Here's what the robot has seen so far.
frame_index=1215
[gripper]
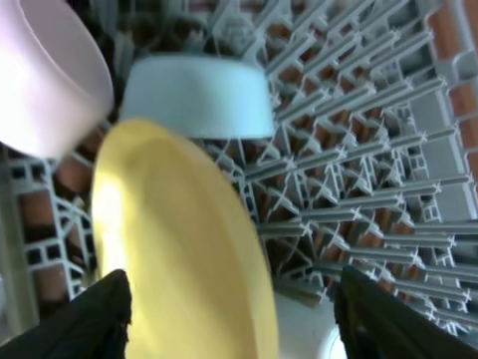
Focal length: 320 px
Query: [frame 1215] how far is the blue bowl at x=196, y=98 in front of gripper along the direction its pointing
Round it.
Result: ~13cm
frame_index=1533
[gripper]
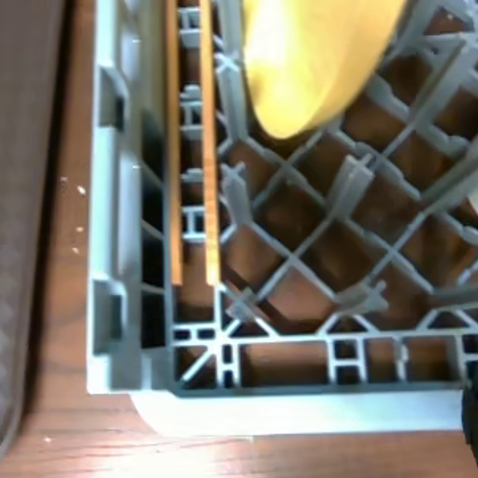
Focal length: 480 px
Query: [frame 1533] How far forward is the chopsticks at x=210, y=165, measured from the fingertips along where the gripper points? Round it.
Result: ~20cm
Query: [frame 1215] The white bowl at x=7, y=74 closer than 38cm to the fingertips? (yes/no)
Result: Yes
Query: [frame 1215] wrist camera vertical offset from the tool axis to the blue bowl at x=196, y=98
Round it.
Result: 3cm up
